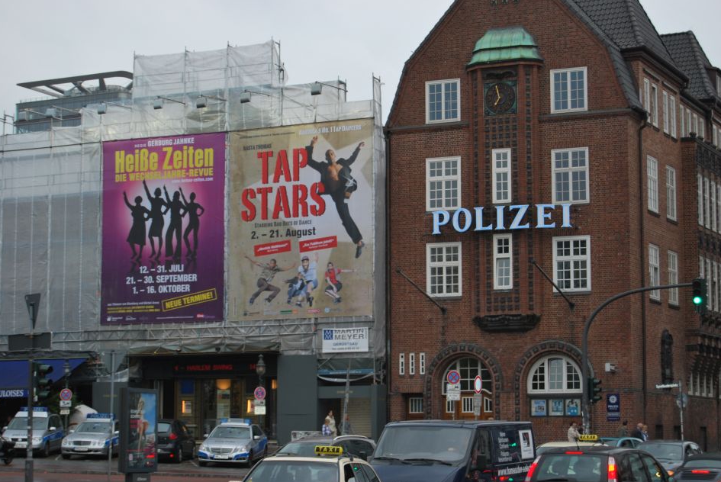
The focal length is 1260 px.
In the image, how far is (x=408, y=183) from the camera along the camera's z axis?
5047 centimetres

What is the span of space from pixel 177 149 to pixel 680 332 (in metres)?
22.5

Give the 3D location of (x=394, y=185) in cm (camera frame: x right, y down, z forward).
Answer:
(135, -222, 5072)

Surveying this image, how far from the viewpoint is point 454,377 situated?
130 ft

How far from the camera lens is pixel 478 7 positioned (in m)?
50.6

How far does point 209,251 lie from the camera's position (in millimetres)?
53123

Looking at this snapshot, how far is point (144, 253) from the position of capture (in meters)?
54.3

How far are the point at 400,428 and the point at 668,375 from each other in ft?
94.5

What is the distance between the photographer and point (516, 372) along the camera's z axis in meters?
47.6

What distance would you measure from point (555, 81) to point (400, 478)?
30.0 m

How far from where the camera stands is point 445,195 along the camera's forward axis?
4991 cm

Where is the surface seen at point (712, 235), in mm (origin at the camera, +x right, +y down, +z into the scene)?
(15282, -248, 54817)

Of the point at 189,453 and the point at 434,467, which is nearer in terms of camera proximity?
the point at 434,467

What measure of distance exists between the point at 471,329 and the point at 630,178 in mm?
8331

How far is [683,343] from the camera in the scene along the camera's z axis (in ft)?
170

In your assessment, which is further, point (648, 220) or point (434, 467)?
point (648, 220)

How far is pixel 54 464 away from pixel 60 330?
1354 cm

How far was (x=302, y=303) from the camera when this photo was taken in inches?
2019

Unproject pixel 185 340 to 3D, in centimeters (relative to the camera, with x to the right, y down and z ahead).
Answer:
(-740, 422, 5353)

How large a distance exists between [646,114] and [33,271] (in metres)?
27.7
